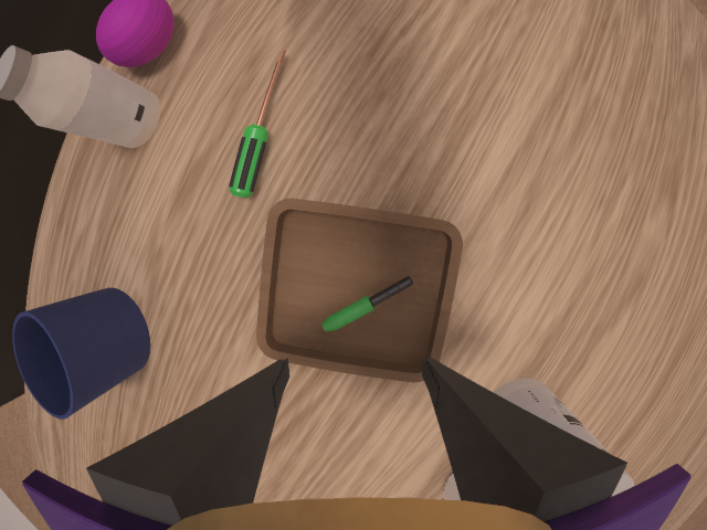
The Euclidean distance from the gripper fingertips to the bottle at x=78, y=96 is 0.218 m.
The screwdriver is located 0.151 m from the end effector's fingertips.
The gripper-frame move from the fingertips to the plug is 0.006 m right, 0.005 m up and 0.081 m forward.
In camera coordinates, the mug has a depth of 0.166 m.
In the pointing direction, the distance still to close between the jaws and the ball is 0.055 m.
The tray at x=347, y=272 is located 0.096 m from the end effector's fingertips.
